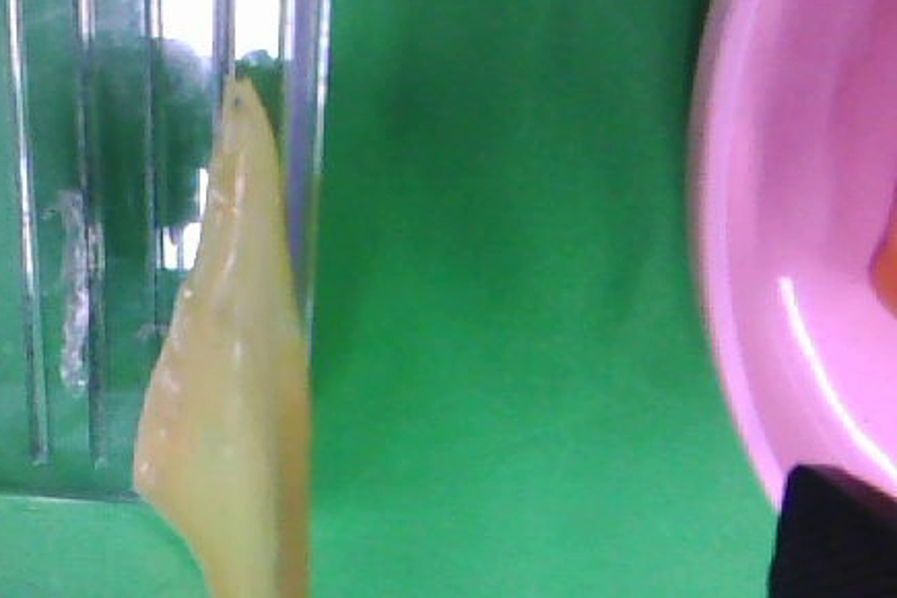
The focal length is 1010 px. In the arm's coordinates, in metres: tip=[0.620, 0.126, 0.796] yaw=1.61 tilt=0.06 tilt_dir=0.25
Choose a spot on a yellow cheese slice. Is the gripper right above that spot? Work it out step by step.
Yellow cheese slice: pixel (242, 444)
Spot straight below the gripper: (355, 309)
Offset right in the image: about -0.017 m
Offset up in the image: about -0.007 m
Image right, in the arm's axes = (cos(yaw), sin(yaw)) = (cos(1.61), sin(1.61)) = (-0.039, 0.999)
Image up, in the arm's axes = (-sin(yaw), cos(yaw)) = (-0.999, -0.039)
Move = offset right * image right + offset up * image up = -0.017 * (-0.039, 0.999) + (-0.007) * (-0.999, -0.039) = (0.008, -0.017) m
Target = tip + move = (0.620, 0.126) + (0.008, -0.017) = (0.628, 0.109) m
Length of the move = sqrt(0.008^2 + (-0.017)^2) = 0.019 m
Lined up (within 0.02 m)? 0.019 < 0.02, so yes
